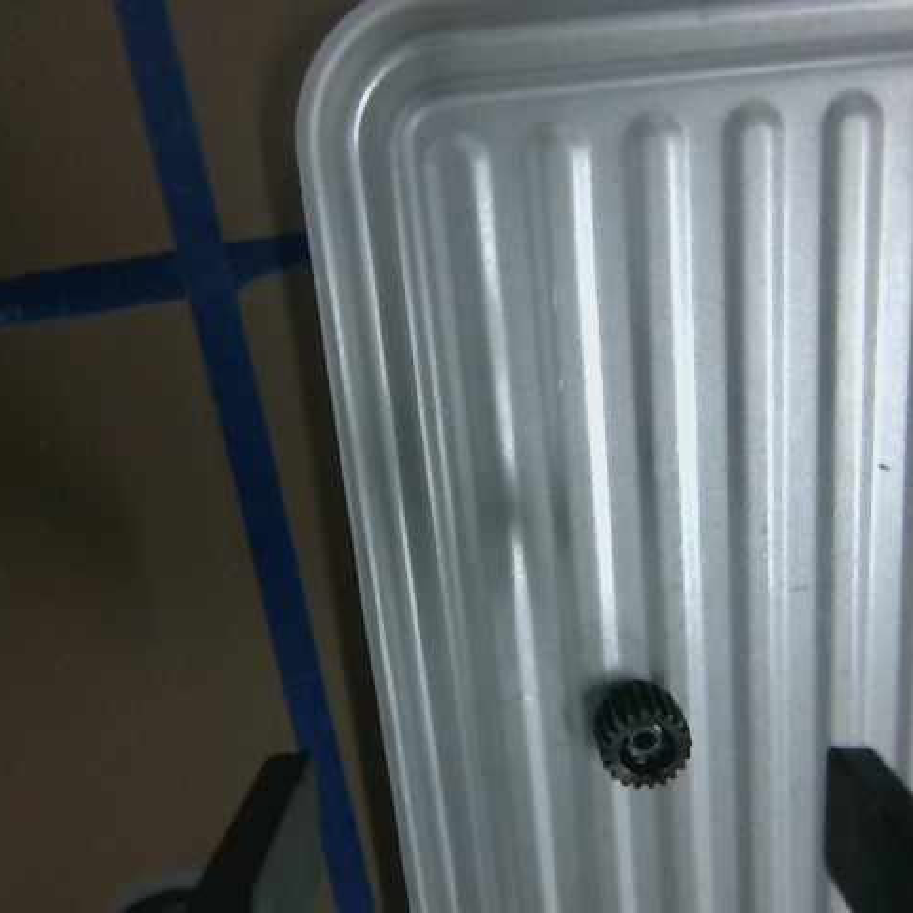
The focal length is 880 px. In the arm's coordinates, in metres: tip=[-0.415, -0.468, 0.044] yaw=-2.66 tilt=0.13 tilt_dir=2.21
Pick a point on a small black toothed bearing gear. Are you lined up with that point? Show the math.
Small black toothed bearing gear: at (641, 733)
Going straight down, the gripper lands at: (548, 661)
Gap right in the picture ≈ 0.022 m
Gap up in the picture ≈ -0.017 m
Picture right, in the arm's axes = (cos(yaw), sin(yaw)) = (cos(-2.66), sin(-2.66)) = (-0.886, -0.463)
Picture up, in the arm's axes = (-sin(yaw), cos(yaw)) = (0.463, -0.886)
Move = gap right × picture right + gap up × picture up = 0.022 × (-0.886, -0.463) + (-0.017) × (0.463, -0.886) = (-0.027, 0.005) m
Target = tip + move = (-0.415, -0.468) + (-0.027, 0.005) = (-0.442, -0.463) m
Length of the move = √((-0.027)² + 0.005²) = 0.027 m
Lined up (within 0.02 m)? 0.027 ≥ 0.02, so no
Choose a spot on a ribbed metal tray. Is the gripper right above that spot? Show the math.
Ribbed metal tray: at (714, 309)
Going straight down, the gripper lands at: (548, 661)
Gap right in the picture ≈ 0.035 m
Gap up in the picture ≈ 0.081 m
Picture right, in the arm's axes = (cos(yaw), sin(yaw)) = (cos(-2.66), sin(-2.66)) = (-0.886, -0.463)
Picture up, in the arm's axes = (-sin(yaw), cos(yaw)) = (0.463, -0.886)
Move = gap right × picture right + gap up × picture up = 0.035 × (-0.886, -0.463) + 0.081 × (0.463, -0.886) = (0.006, -0.088) m
Target = tip + move = (-0.415, -0.468) + (0.006, -0.088) = (-0.409, -0.556) m
Length of the move = √(0.006² + (-0.088)²) = 0.088 m
Lined up (within 0.02 m)? 0.088 ≥ 0.02, so no
